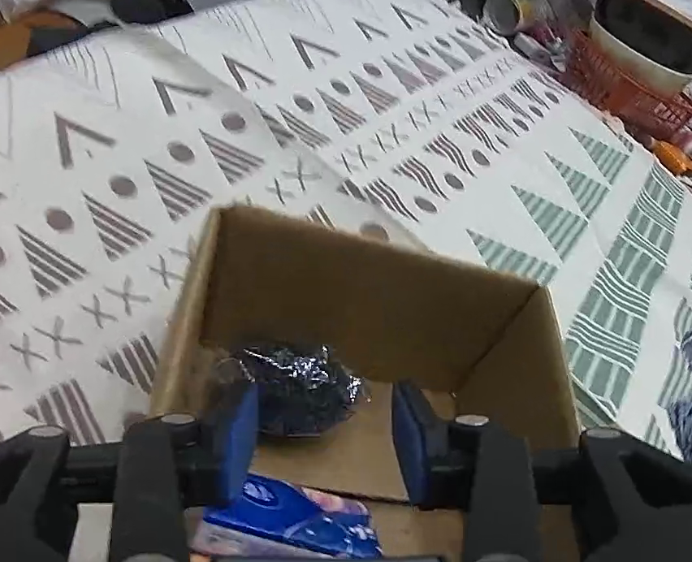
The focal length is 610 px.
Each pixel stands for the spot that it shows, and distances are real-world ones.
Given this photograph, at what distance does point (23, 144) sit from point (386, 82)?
30.4 centimetres

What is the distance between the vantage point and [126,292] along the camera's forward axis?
297 mm

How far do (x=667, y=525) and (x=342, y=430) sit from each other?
0.762ft

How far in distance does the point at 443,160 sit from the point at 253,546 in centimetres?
34.0

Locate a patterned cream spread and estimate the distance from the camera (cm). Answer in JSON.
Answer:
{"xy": [7, 194], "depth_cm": 29.7}

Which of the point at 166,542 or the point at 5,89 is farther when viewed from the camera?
the point at 5,89

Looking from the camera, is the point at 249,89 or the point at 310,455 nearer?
the point at 310,455

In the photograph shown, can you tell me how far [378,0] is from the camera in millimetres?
591

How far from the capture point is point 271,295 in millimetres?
270

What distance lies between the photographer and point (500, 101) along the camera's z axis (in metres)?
0.558

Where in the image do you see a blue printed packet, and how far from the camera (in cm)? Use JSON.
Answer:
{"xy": [293, 525], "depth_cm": 22.2}

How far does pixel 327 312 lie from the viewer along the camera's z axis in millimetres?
278

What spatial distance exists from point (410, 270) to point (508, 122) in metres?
0.335

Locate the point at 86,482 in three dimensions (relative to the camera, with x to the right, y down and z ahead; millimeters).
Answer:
(-42, 33, 88)

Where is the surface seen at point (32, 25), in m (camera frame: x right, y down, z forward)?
(-0.640, -0.516, 1.035)

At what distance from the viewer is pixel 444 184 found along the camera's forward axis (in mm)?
451

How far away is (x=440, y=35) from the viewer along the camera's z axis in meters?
0.594

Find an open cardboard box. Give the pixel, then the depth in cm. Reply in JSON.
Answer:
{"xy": [374, 293], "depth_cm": 26.9}

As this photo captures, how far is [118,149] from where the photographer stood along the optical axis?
1.137ft

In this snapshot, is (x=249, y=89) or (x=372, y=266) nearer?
(x=372, y=266)
